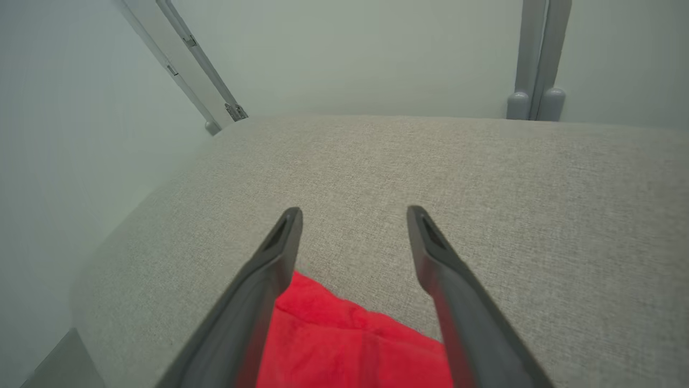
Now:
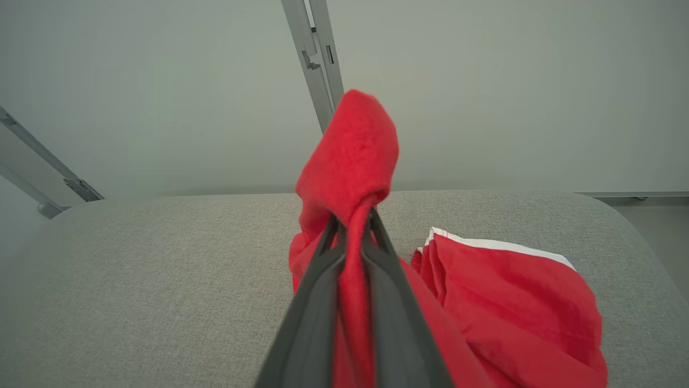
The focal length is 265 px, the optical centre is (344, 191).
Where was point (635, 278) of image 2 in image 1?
out of view
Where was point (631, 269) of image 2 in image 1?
out of view
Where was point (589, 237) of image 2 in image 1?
out of view
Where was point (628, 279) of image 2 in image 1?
out of view
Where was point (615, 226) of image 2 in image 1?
out of view
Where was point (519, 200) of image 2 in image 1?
out of view
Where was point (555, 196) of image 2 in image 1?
out of view
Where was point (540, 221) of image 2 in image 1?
out of view
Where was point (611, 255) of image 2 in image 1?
out of view
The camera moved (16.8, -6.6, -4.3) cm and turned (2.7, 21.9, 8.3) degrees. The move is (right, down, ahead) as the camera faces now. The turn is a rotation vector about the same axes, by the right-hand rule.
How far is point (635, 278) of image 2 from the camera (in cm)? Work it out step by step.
Same point in image 1: out of view, so can't triangulate
Depth ~ 24.4 cm
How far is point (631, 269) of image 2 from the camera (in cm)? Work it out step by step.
Same point in image 1: out of view, so can't triangulate
Depth ~ 25.1 cm
